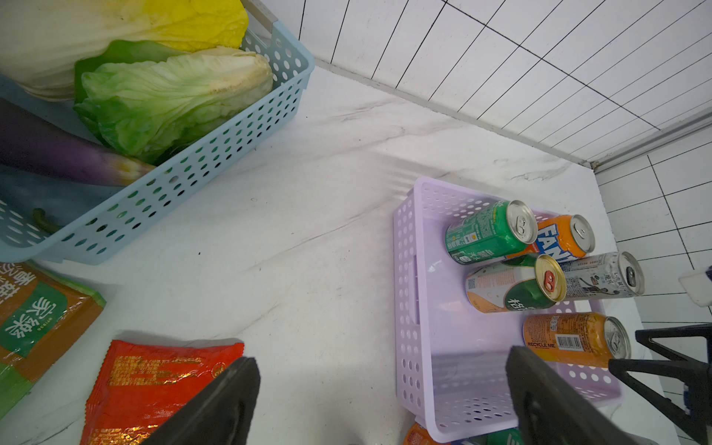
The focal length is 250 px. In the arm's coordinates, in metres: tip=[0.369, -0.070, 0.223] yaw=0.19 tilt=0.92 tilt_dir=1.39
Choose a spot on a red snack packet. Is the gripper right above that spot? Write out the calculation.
Red snack packet: at (149, 379)
Spot straight below the gripper: (286, 339)
Gap right in the image ~ -0.108 m
Gap up in the image ~ -0.024 m
Image right, in the arm's axes = (cos(yaw), sin(yaw)) = (cos(0.19), sin(0.19)) = (0.982, 0.189)
Image up, in the arm's axes = (-sin(yaw), cos(yaw)) = (-0.189, 0.982)
Move = gap right * image right + gap up * image up = -0.108 * (0.982, 0.189) + (-0.024) * (-0.189, 0.982) = (-0.102, -0.044) m
New position = tip + move = (0.369, -0.070) + (-0.102, -0.044) = (0.267, -0.114) m
Distance to move = sqrt((-0.102)**2 + (-0.044)**2) = 0.111 m
Lined up (within 0.02 m)? 0.111 >= 0.02, so no
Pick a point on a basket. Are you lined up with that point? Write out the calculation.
Basket: at (453, 342)
Spot straight below the gripper: (286, 339)
Gap right in the image ~ 0.227 m
Gap up in the image ~ -0.006 m
Image right, in the arm's axes = (cos(yaw), sin(yaw)) = (cos(0.19), sin(0.19)) = (0.982, 0.189)
Image up, in the arm's axes = (-sin(yaw), cos(yaw)) = (-0.189, 0.982)
Move = gap right * image right + gap up * image up = 0.227 * (0.982, 0.189) + (-0.006) * (-0.189, 0.982) = (0.224, 0.037) m
New position = tip + move = (0.369, -0.070) + (0.224, 0.037) = (0.593, -0.033) m
Distance to move = sqrt(0.224**2 + 0.037**2) = 0.227 m
Lined up (within 0.02 m)? 0.227 >= 0.02, so no
